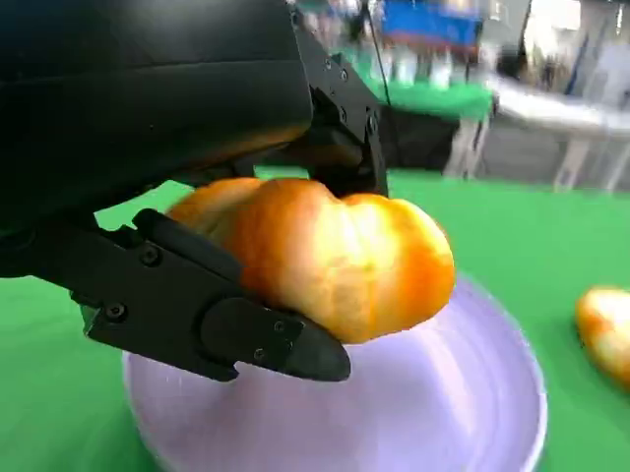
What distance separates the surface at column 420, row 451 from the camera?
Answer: 15.9 cm
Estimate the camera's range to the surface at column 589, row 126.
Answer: 104.6 cm
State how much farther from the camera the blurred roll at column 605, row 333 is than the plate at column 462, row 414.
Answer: 4.4 cm
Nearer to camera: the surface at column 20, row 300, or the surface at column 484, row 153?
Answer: the surface at column 20, row 300
